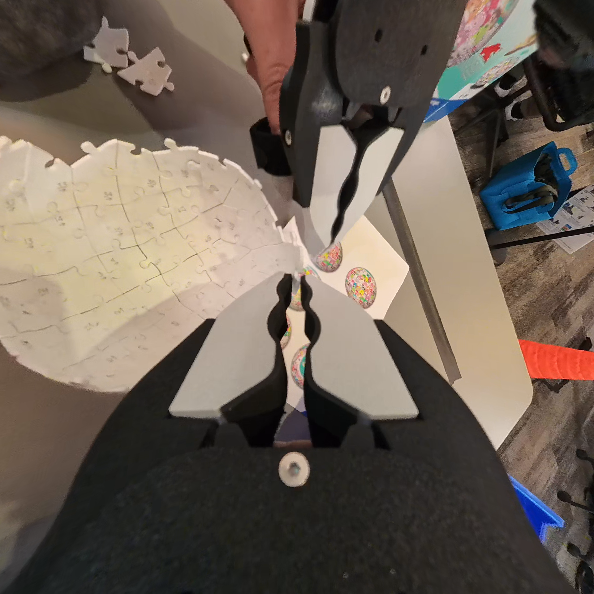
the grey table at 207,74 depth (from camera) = 8.4 inches
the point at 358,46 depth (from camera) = 3.7 inches
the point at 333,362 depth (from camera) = 3.0 inches
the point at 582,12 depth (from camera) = 2.1 inches
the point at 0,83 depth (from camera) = 6.1 inches
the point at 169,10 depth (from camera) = 8.0 inches
